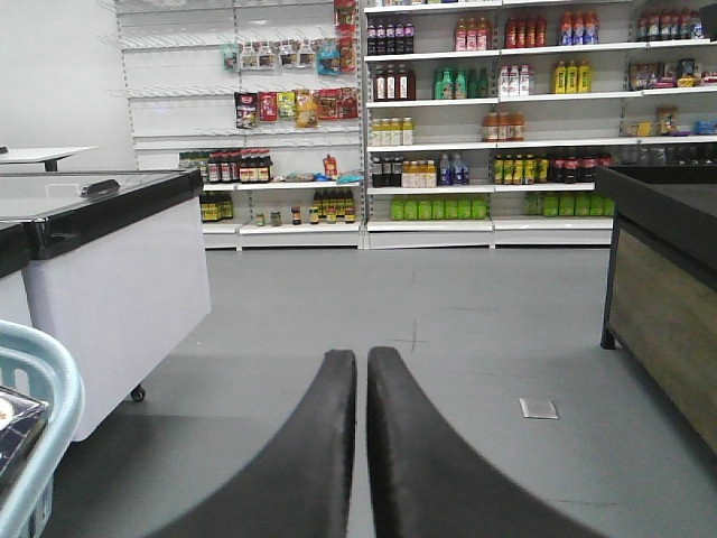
**Question:** Which one is closer to the lens, pixel <292, 387> or pixel <71, 331>, in this image?
**Answer:** pixel <71, 331>

**Question:** Pixel <340, 170> — depth in metres? No need to be exact. Number only.
**Answer:** 4.1

**Question:** I'd like to know how much farther pixel <400, 289> is than pixel <164, 306> from where the camera is. Report lengths in metres. No need to be exact. Number only.
**Answer:** 1.4

**Question:** Pixel <509, 25>: less than 2m from camera? Yes or no?
**Answer:** No

**Question:** I need to know if pixel <281, 43> is closer than 2m to the camera. Yes or no?
**Answer:** No

